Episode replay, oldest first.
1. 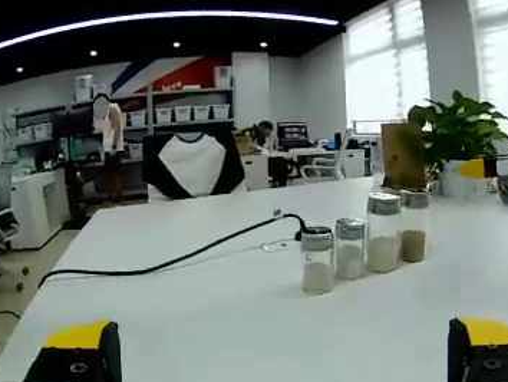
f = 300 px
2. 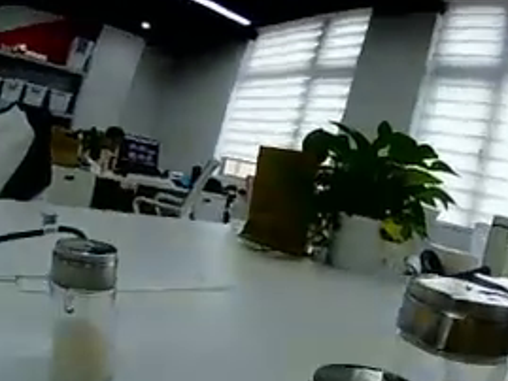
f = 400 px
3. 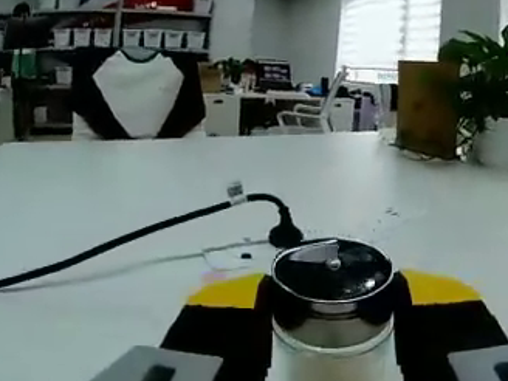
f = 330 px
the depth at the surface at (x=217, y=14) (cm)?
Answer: 441.3 cm
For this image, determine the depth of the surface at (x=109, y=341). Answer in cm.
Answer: 20.2 cm
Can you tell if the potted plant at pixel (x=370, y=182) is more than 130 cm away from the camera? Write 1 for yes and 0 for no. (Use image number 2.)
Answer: 0
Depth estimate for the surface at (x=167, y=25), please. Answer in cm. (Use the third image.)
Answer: 423.9 cm
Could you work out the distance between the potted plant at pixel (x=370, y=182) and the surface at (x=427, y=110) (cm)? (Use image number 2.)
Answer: 200.1 cm
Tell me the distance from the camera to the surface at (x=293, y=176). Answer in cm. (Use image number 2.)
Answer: 96.3 cm
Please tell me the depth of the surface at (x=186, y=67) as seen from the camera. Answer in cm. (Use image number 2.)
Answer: 543.1 cm
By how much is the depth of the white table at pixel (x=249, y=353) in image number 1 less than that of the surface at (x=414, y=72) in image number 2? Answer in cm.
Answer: 237.5 cm
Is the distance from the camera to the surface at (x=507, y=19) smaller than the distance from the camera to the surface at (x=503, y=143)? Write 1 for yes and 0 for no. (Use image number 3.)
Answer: 0
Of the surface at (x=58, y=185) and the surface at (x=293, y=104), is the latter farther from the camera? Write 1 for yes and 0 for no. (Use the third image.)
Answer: 1
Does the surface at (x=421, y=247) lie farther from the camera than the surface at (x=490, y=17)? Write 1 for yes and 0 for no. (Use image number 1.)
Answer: 0
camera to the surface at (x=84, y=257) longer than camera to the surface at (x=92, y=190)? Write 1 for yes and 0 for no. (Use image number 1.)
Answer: 0
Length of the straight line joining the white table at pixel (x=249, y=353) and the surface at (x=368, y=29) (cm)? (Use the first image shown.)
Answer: 422.3 cm
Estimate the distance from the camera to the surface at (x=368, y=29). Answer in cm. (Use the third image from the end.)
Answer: 345.0 cm
